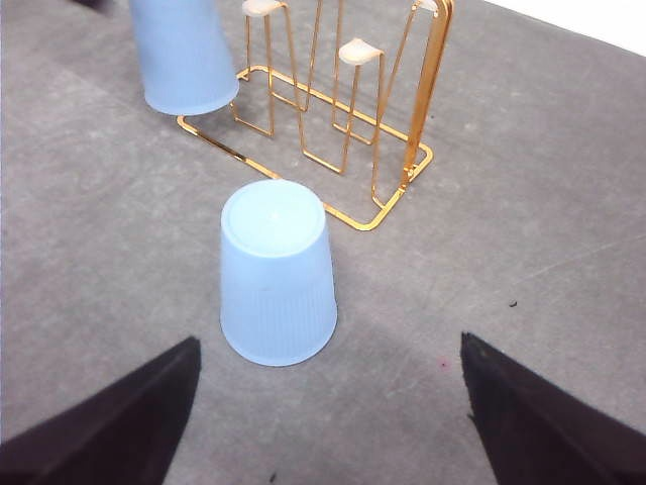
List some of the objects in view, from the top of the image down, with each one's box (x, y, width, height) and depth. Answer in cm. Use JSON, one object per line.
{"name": "light blue plastic cup", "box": [129, 0, 110, 115], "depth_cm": 36.5}
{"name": "gold wire cup rack", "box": [177, 0, 276, 230], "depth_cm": 46.8}
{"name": "light blue plastic cup", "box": [220, 180, 117, 186], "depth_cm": 26.5}

